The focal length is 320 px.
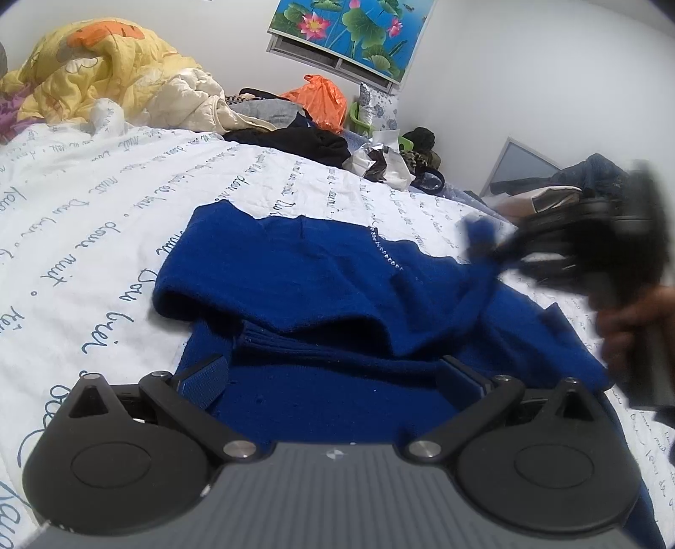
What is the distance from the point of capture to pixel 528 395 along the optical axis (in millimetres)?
81

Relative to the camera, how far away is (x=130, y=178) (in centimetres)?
29.1

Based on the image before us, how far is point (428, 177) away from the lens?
997 millimetres

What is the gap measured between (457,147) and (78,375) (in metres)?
2.900

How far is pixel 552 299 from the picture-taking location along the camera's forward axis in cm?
45.1

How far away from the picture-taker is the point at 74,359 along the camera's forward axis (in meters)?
0.113

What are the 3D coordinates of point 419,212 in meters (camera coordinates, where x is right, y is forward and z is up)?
(0.155, 0.575, 0.118)

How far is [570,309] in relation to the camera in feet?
1.486

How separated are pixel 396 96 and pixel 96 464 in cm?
280.3

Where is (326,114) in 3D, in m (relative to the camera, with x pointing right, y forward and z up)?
(-0.048, 1.296, 0.722)

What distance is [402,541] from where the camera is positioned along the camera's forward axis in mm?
35

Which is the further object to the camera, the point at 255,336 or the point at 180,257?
the point at 180,257

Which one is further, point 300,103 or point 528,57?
point 528,57

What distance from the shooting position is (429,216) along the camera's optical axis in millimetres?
568

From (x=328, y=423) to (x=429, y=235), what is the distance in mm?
384

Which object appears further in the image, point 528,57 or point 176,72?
point 528,57

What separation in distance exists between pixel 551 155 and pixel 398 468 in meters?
2.462

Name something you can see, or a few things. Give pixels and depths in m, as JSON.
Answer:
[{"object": "bed", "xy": [105, 211], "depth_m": 0.225}, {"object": "blue sweater", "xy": [321, 296], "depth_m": 0.201}]
